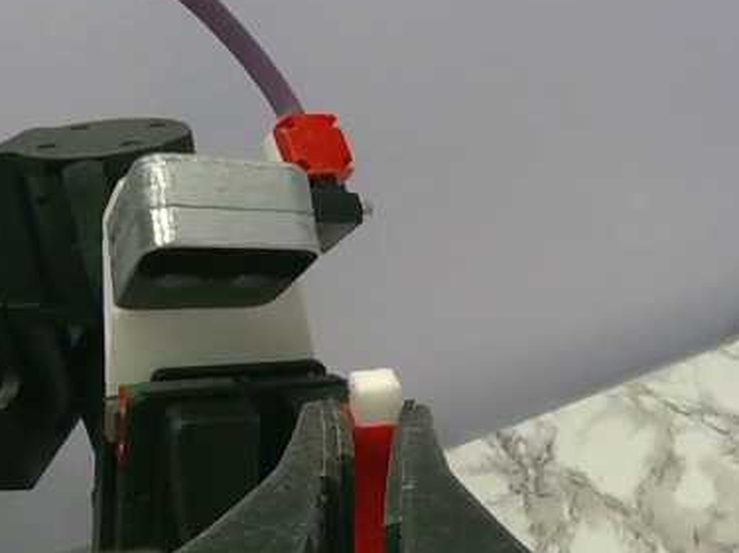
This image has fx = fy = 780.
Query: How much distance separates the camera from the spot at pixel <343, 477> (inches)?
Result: 4.4 in
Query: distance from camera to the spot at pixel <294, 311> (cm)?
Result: 22.0 cm
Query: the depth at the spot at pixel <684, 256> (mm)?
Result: 755 mm
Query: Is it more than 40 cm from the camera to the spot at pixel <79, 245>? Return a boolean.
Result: false
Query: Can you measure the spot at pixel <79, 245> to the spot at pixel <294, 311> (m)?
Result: 0.077 m
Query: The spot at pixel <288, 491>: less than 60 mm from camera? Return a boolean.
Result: false
